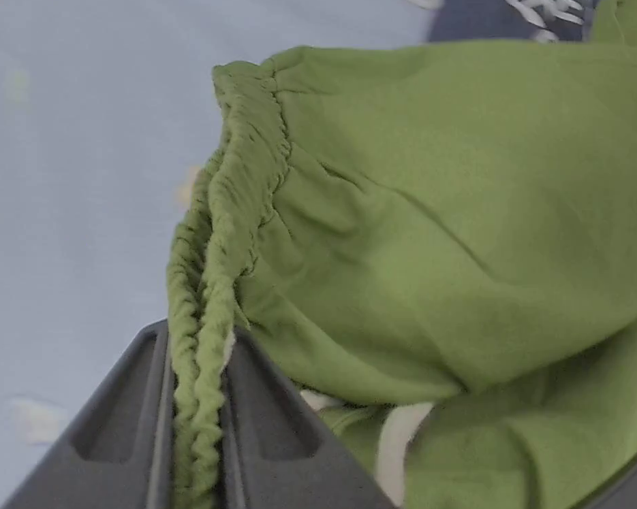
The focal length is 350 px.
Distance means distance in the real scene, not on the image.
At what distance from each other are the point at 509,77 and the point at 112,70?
0.280 m

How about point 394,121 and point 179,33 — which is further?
point 179,33

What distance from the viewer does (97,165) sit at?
0.209 meters

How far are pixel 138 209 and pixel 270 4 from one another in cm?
18.6

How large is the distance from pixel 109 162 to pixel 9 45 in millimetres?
216

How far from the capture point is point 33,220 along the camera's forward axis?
203 millimetres

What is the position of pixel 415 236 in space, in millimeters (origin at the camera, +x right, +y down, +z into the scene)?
(47, -7, 180)

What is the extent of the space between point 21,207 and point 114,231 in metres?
0.091

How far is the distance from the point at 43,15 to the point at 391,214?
374mm

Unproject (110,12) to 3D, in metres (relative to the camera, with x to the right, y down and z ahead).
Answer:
(-0.176, -0.212, 0.224)

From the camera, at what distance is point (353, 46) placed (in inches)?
8.81

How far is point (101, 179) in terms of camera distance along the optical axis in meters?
0.207

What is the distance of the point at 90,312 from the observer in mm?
198

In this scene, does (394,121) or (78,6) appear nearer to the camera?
(394,121)

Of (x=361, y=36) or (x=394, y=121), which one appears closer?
(x=394, y=121)

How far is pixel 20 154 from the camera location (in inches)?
8.15

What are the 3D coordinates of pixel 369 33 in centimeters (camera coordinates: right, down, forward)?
(4.6, -15.0, 22.5)

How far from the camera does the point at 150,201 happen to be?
0.208m

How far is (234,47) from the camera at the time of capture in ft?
0.725

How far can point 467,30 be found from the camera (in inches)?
8.12

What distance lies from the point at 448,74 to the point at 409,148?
0.050 m
